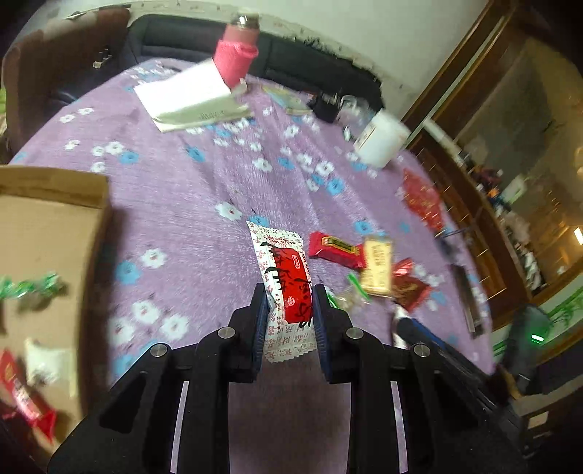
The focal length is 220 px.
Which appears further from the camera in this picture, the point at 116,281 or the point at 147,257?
the point at 147,257

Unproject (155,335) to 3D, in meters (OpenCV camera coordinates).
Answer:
(-0.094, 0.068, 0.127)

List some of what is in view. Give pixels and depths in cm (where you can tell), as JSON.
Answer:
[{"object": "white-and-red snack packet", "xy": [284, 281], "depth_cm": 11.1}, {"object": "cardboard box", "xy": [55, 233]}, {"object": "counter", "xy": [204, 190], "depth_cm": 21.5}]

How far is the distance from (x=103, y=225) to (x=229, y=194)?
0.428 feet

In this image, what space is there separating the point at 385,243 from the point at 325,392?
18.4 centimetres

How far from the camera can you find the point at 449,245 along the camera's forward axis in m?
0.411

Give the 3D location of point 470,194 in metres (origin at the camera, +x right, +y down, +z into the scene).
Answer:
(0.888, -0.213, 0.817)

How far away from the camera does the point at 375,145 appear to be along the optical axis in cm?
39.9

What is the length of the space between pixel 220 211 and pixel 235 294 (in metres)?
0.083

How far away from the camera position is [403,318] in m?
0.200

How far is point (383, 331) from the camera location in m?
0.212

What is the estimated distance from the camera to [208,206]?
206 mm

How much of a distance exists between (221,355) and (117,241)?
0.149 metres

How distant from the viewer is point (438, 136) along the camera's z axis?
40.05 inches

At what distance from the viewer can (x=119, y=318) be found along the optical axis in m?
0.120

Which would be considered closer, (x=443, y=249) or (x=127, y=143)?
(x=127, y=143)

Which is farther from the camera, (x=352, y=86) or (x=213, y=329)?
(x=352, y=86)

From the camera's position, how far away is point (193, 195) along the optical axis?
20.6 cm
